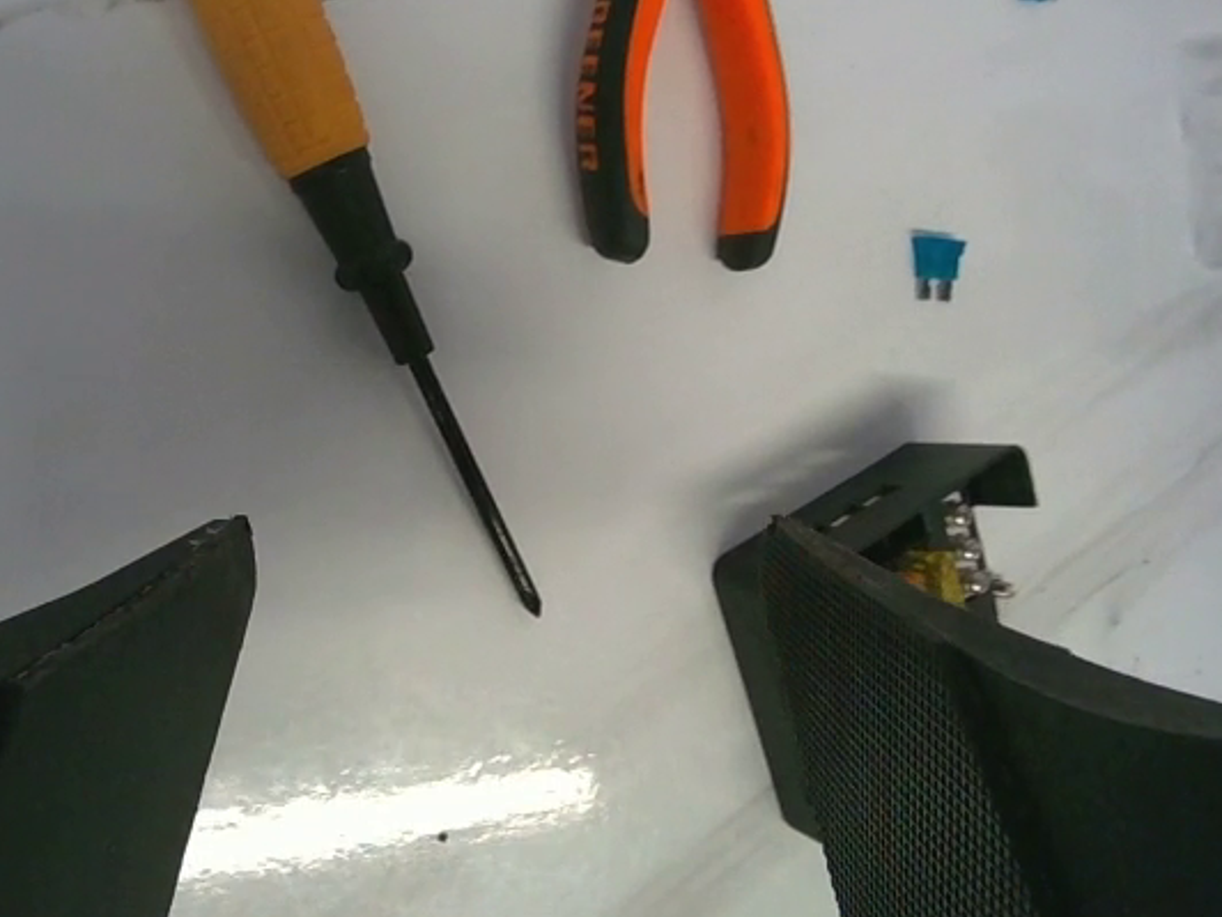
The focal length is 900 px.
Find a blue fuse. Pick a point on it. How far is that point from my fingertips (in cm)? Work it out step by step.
Where the fingertips would meet: at (468, 530), depth ≈ 15.0 cm
Blue fuse: at (936, 251), depth ≈ 26.1 cm
Ahead = object depth - fingertip depth = 26.1 - 15.0 = 11.1 cm
Right of the fingertips ≈ 13.2 cm
Down from the fingertips ≈ -6.8 cm
Total distance = sqrt(ahead^2 + right^2 + down^2) = sqrt(11.1^2 + 13.2^2 + (-6.8)^2) = 18.5 cm
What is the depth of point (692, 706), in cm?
22.5
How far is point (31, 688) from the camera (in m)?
0.084
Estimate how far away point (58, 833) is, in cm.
8.9
